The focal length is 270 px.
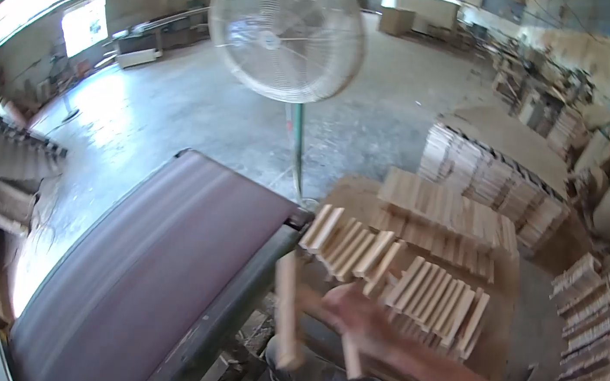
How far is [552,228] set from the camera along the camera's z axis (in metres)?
1.234

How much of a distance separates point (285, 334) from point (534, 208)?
184.5cm

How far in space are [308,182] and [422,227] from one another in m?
1.143

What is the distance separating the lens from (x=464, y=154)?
5.016ft

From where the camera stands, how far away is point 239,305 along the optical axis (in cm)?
51.0

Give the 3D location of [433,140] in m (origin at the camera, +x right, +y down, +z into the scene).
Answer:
(0.861, -0.361, 1.639)

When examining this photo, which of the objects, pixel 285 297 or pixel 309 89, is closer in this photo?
pixel 285 297

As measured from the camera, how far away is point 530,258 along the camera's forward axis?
146.8cm

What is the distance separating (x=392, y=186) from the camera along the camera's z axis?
0.749m

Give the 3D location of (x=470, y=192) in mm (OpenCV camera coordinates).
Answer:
(1149, -5, 1597)

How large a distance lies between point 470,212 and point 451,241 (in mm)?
133

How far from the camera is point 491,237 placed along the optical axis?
61.1 centimetres

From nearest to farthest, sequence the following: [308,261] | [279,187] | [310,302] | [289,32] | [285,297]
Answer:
[285,297]
[310,302]
[308,261]
[289,32]
[279,187]

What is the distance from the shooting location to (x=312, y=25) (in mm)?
728

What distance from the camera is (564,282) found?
3.655 feet

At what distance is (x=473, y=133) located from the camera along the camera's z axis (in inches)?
61.31

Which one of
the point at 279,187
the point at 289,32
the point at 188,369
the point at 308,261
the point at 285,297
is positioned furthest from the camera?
the point at 279,187

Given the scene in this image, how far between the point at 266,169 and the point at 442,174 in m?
1.310

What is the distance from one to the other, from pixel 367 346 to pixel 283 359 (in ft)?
0.444

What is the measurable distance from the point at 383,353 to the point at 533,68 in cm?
346.0

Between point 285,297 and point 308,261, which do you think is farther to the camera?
point 308,261

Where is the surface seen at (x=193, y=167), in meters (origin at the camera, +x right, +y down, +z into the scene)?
(-0.345, -0.076, 0.769)

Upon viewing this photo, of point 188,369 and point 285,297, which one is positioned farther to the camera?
point 188,369
